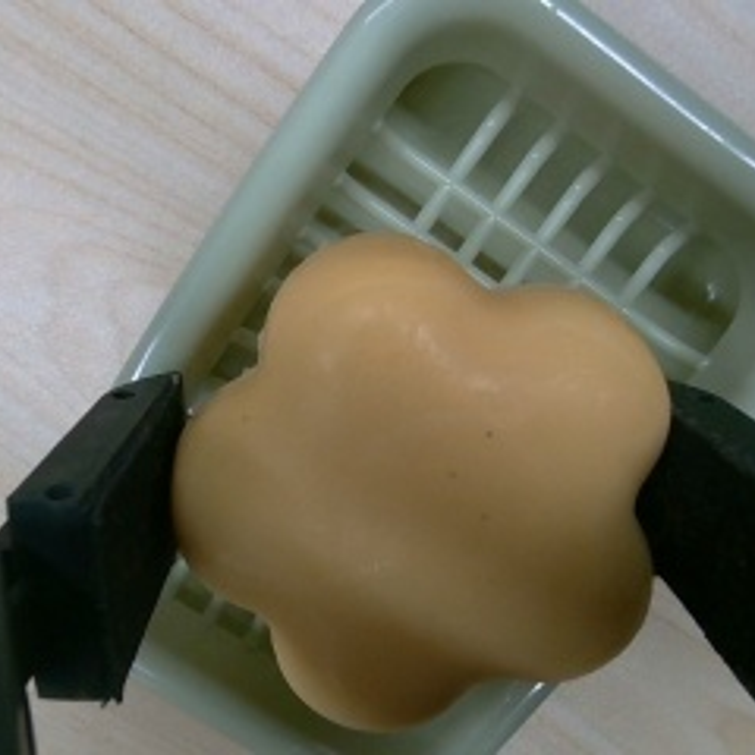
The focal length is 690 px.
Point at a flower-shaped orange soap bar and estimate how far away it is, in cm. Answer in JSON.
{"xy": [413, 464], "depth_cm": 7.6}
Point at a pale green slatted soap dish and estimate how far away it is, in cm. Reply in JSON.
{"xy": [489, 133], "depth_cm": 11.1}
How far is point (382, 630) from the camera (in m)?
0.080
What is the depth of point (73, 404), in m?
0.137
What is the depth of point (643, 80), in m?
0.096
